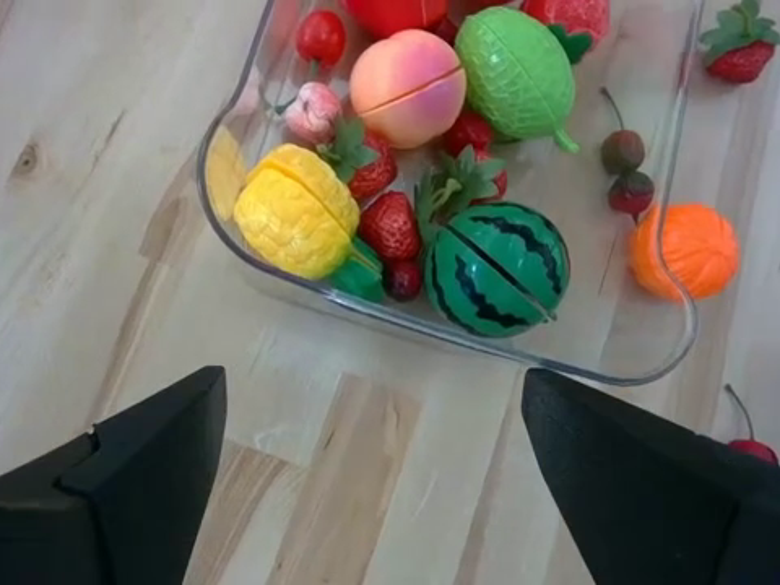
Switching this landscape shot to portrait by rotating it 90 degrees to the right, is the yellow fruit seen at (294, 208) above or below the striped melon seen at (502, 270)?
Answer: above
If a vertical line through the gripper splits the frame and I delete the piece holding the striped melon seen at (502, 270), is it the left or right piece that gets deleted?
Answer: right
